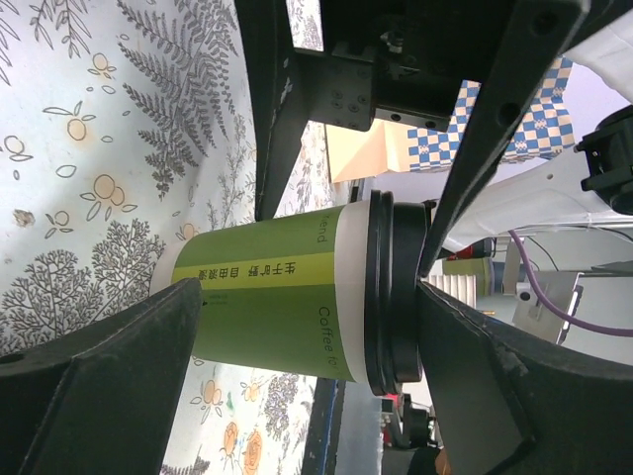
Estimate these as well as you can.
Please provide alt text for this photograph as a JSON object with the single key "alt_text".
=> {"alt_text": "A black robotic gripper beside a green coffee container lying on its side on a botanical-print surface."}
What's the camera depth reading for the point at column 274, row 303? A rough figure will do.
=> 15 centimetres
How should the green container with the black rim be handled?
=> Grip it gently around its sides so that it is neither crushed nor allowed to roll away.
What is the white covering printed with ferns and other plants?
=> A patterned tablecloth
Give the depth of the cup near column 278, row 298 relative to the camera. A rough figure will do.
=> 15 centimetres
